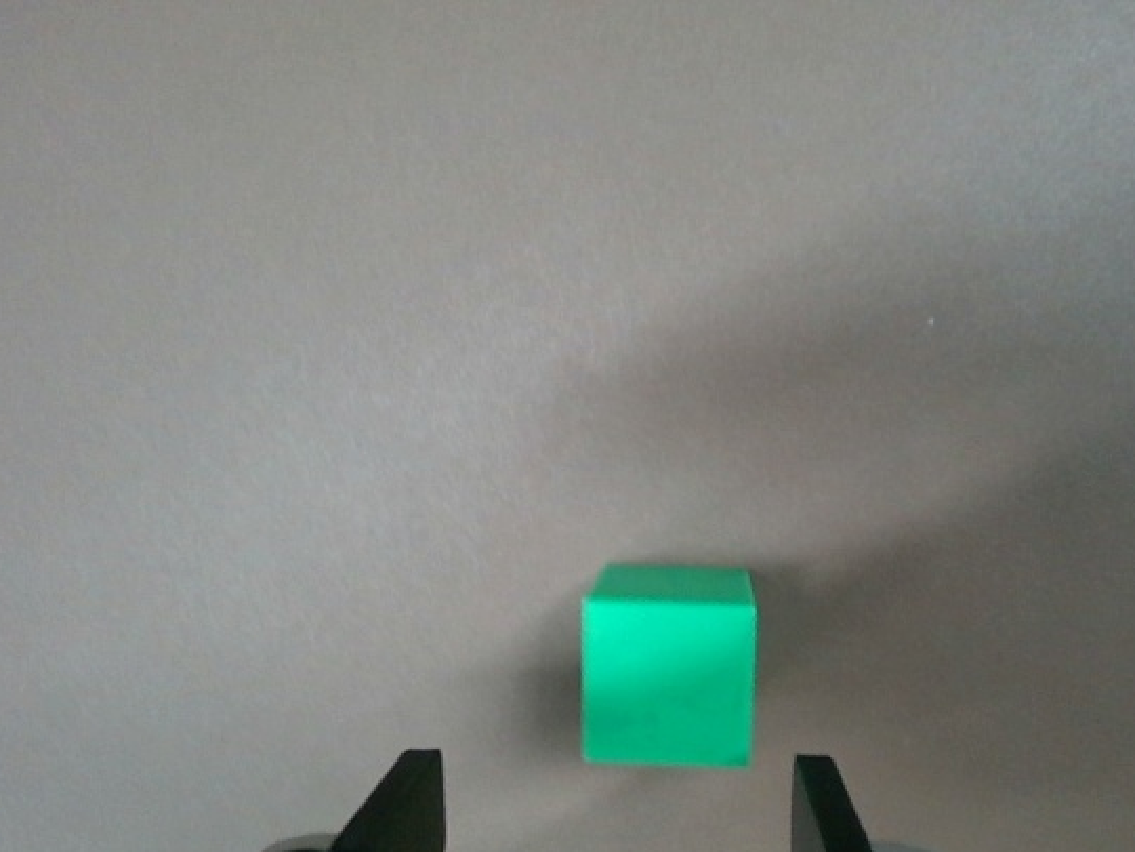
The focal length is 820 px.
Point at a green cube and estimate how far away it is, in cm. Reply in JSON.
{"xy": [669, 632], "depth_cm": 16.7}
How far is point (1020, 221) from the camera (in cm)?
18.5
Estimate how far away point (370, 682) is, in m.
0.21
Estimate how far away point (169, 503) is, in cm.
20.6
